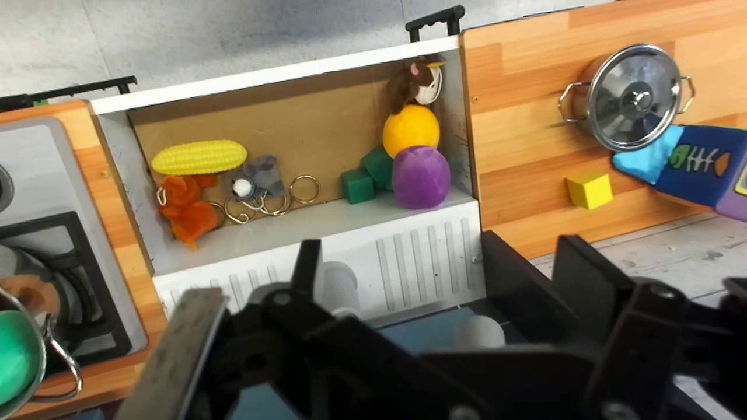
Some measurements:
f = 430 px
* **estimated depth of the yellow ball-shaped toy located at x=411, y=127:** 461 mm.
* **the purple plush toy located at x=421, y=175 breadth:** 59 mm.
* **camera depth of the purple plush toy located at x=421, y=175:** 431 mm.
